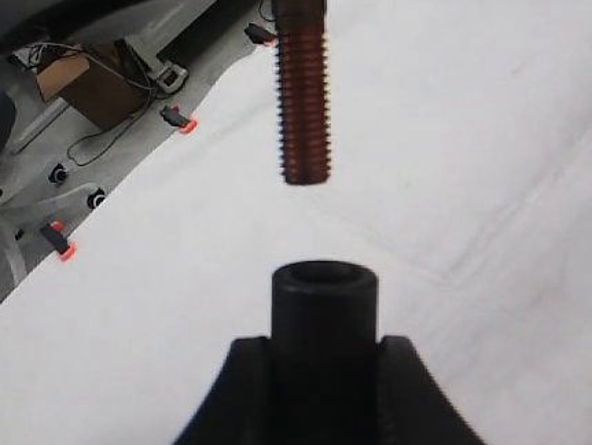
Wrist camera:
From this vantage point, how far off is point (556, 195)? No need to be exact.
Looks like 38 cm.
Find the depth of the black sleeve at (323, 308). No need to be exact.
Depth: 10 cm.
what depth is point (264, 403) at
No need to be exact.
Depth: 10 cm.
